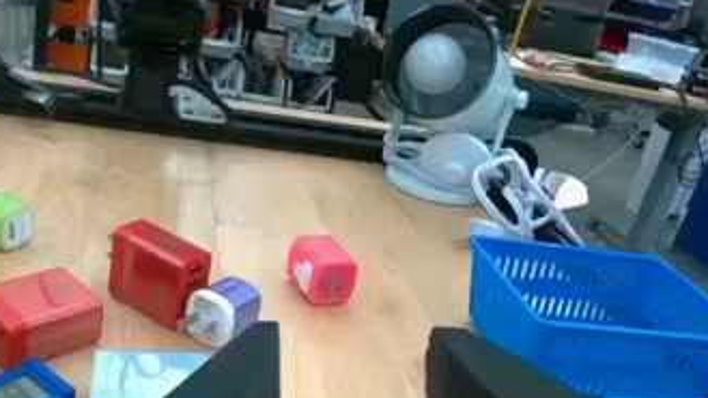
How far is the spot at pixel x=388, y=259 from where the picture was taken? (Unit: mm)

561

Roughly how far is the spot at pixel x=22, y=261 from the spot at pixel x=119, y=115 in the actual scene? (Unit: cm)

30.3

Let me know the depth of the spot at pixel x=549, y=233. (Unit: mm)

657

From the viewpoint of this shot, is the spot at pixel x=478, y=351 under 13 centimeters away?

Yep

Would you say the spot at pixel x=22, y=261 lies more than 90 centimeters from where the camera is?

Nope

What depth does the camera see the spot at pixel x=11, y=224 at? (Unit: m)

0.427

